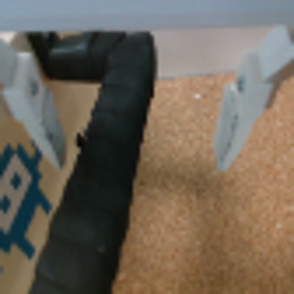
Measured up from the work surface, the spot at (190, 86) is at 0.0 cm.
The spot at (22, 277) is 8.1 cm above the work surface.
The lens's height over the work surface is 27.8 cm.
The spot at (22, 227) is 10.0 cm above the work surface.
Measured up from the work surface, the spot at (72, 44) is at 16.0 cm.
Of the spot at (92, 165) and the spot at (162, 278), the spot at (162, 278) is lower.
